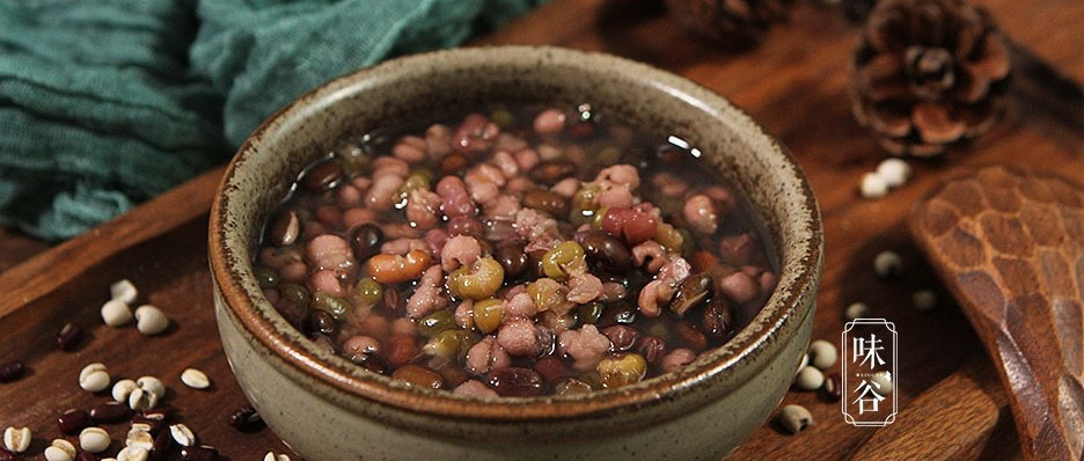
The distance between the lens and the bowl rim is 15.4 in.
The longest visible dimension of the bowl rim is 5.1 in.
